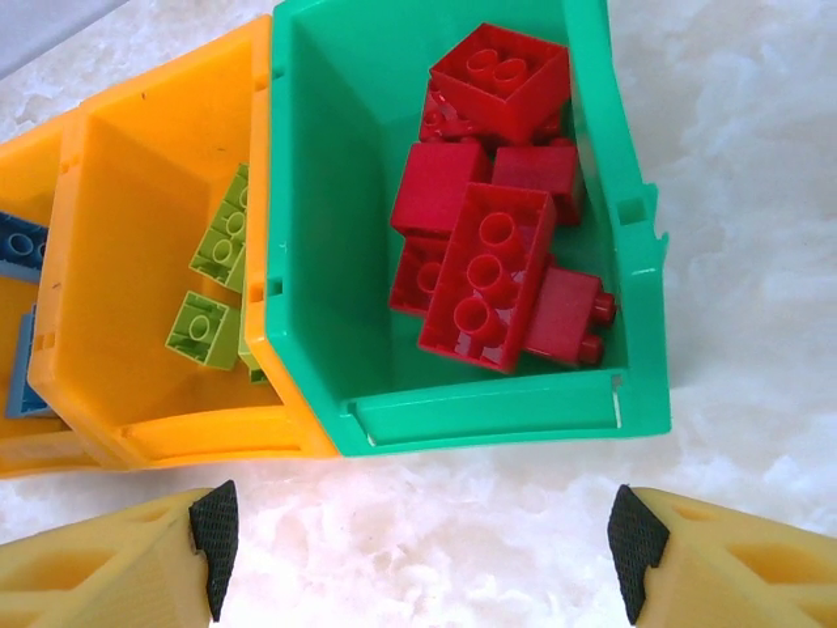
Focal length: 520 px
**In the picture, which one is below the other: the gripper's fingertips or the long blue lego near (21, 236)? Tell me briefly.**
In the picture, the gripper's fingertips are below the long blue lego near (21, 236).

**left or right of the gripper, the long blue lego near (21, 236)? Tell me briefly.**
Easy: left.

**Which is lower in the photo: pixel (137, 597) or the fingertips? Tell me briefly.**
In the photo, pixel (137, 597) appears lower than the fingertips.

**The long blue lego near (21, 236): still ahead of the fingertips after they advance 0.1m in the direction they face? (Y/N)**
Y

